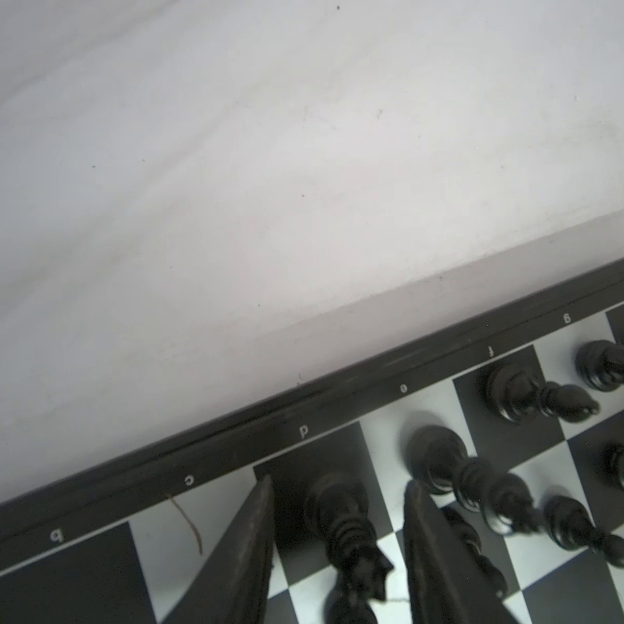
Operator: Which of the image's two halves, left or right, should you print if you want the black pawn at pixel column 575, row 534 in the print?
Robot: Right.
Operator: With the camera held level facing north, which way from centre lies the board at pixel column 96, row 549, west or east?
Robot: West.
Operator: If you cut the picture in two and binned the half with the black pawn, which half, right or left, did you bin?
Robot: Right.
